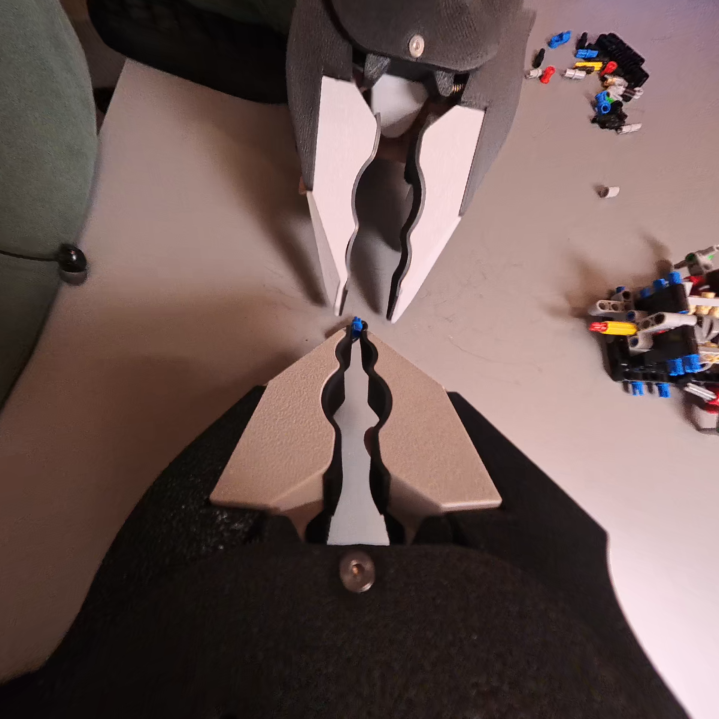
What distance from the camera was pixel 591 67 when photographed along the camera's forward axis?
0.815 ft

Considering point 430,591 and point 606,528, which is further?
point 606,528

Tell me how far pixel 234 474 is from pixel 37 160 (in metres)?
0.211

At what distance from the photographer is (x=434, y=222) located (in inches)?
5.77

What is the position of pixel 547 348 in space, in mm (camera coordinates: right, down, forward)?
(120, -7, 192)

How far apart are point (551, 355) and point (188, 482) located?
204mm

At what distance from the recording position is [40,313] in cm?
16.8

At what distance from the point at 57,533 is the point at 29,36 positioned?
25.1cm

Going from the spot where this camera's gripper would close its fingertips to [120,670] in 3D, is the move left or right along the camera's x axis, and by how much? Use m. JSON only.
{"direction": "left", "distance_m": 0.031}

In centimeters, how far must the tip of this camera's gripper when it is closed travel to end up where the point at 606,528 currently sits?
17.7

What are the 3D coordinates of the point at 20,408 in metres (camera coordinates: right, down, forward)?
(-0.184, 0.027, 0.164)

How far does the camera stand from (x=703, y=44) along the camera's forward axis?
0.887 ft

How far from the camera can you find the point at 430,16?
11.1 centimetres

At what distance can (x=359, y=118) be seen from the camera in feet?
0.413

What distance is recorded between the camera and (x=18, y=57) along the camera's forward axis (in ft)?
0.487

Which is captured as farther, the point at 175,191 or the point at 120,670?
the point at 175,191

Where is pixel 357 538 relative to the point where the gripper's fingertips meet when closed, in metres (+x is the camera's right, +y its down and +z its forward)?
(-0.001, 0.109, 0.007)

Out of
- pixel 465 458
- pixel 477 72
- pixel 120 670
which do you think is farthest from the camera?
pixel 477 72

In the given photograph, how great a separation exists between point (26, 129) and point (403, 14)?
7.47 inches

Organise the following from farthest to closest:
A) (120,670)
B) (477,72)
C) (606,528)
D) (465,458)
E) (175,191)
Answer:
(175,191)
(606,528)
(477,72)
(465,458)
(120,670)

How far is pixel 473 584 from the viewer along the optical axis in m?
0.048

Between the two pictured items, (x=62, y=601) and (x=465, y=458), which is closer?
(x=465, y=458)

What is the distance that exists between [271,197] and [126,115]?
12.3cm

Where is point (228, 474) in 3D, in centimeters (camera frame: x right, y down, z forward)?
(-3.0, 2.6, 6.9)

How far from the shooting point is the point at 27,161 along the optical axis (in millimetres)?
154

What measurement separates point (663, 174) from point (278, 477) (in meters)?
0.344

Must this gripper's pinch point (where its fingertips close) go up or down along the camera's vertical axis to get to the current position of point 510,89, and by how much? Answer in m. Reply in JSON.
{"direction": "up", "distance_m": 0.098}
